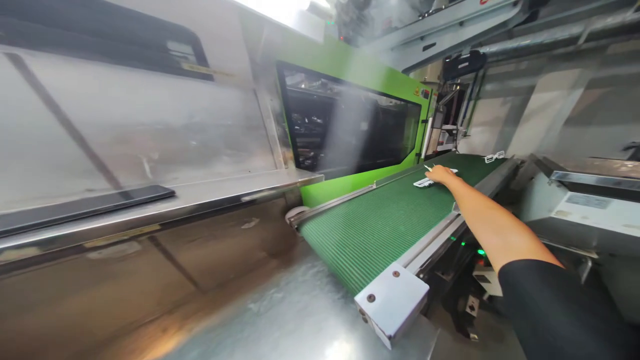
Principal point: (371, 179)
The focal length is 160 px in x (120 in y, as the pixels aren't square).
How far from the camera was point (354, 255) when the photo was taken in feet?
1.121

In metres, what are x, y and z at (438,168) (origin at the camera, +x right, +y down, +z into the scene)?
(0.223, -0.051, 0.532)

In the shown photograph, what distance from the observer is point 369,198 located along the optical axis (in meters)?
0.566

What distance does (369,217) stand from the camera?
465mm

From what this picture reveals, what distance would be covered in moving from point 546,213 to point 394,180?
0.520 metres

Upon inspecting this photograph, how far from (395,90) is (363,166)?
0.616 metres

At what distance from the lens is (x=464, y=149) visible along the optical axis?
9.709 feet

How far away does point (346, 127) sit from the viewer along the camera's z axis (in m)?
1.029

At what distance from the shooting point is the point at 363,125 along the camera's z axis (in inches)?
39.78

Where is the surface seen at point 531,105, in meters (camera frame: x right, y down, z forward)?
(2.158, -1.337, 2.147)

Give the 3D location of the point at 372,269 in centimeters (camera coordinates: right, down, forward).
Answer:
(0.0, 22.9, 30.5)

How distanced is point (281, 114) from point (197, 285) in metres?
0.667

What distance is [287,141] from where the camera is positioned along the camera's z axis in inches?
18.50

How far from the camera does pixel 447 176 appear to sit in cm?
47.1

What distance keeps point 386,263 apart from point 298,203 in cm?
40.5

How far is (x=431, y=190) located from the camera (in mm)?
610
